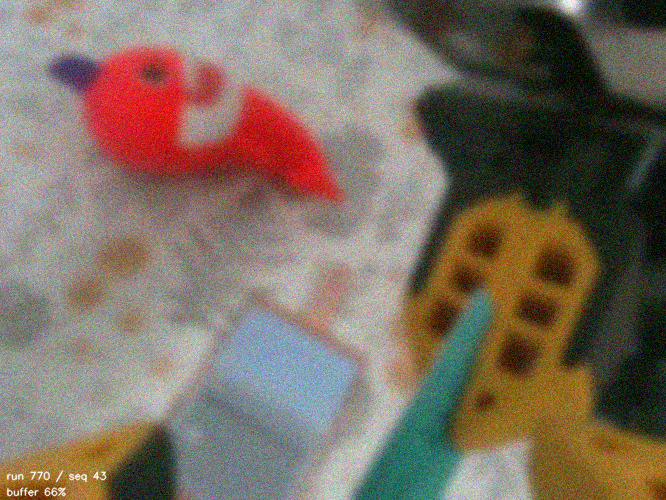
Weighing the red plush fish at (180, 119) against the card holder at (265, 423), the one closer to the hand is the card holder.
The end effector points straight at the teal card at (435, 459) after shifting 0.9 inches to the right and 1.5 inches down.
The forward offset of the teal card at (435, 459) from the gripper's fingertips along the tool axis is 1.3 inches.
